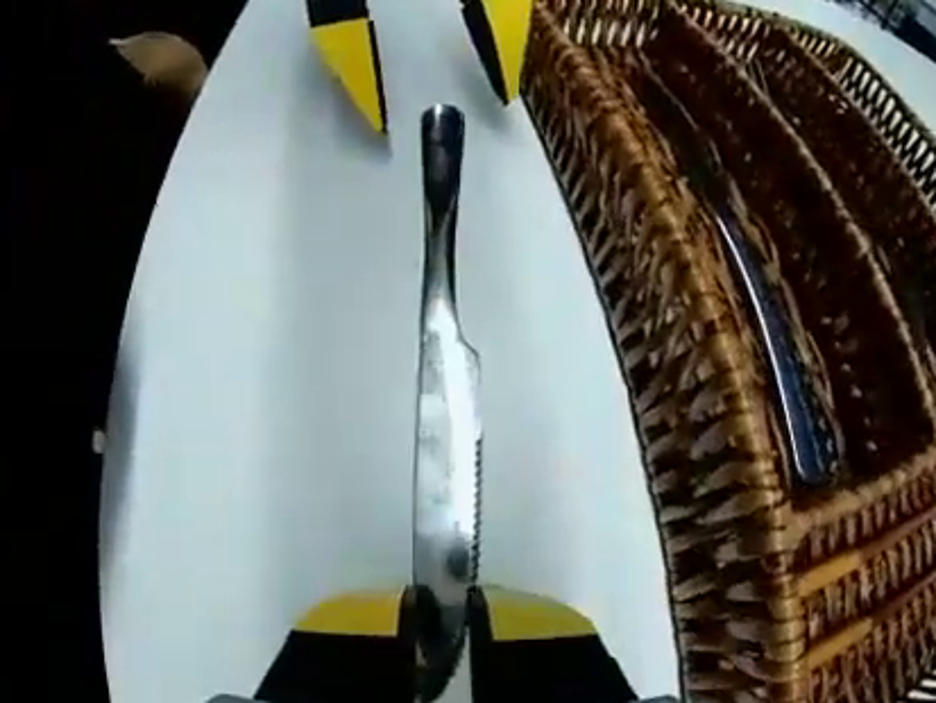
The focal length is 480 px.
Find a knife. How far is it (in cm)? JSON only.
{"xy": [447, 404], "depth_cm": 13.8}
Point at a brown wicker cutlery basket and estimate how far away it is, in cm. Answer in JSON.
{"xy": [841, 386], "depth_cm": 12.5}
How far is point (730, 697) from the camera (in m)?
0.082
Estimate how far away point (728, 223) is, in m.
0.159
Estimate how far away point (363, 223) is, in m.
0.171
